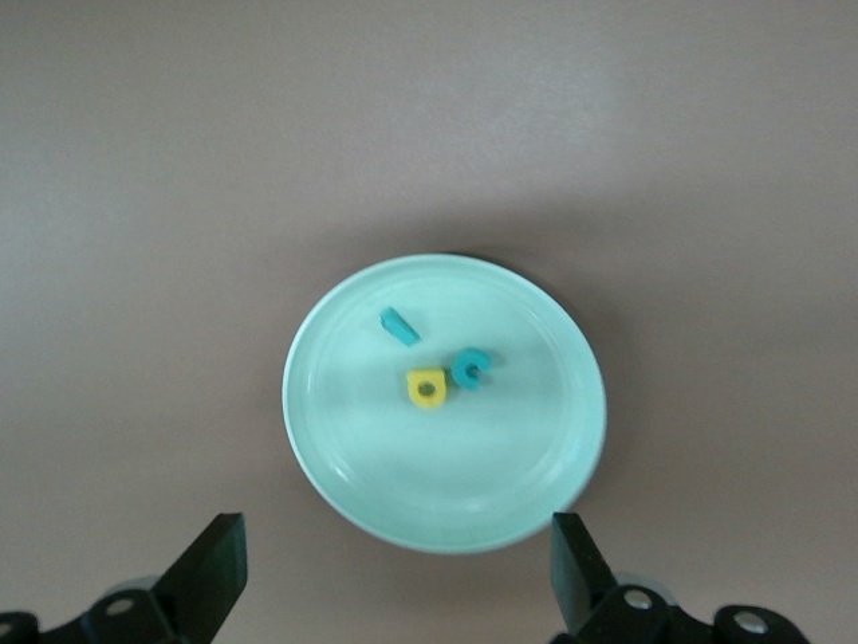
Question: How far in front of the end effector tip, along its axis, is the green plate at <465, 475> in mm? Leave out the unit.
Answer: 177

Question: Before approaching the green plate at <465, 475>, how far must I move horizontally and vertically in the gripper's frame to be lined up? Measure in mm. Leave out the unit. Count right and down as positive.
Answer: (32, 51)

